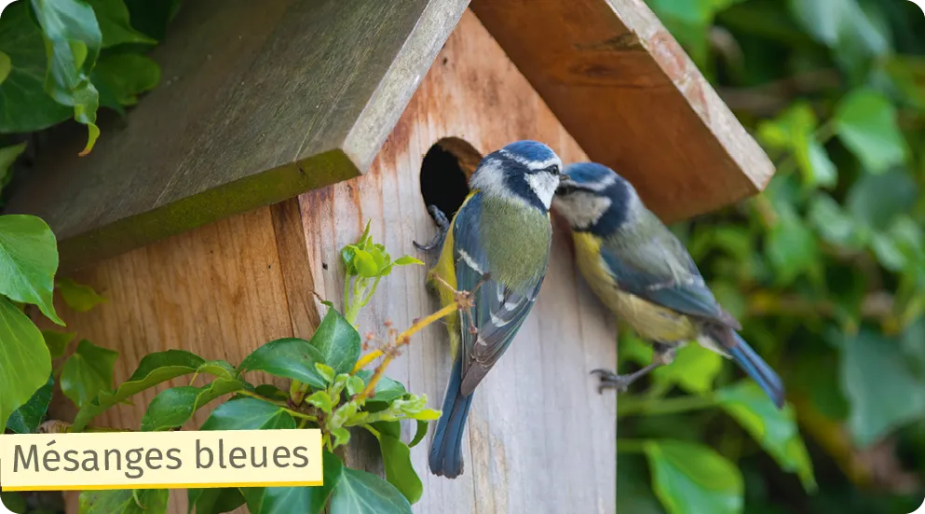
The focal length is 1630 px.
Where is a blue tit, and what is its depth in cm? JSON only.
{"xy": [491, 275], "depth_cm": 51.1}
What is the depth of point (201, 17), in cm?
55.6
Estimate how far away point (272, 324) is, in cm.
48.1
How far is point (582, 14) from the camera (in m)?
0.534
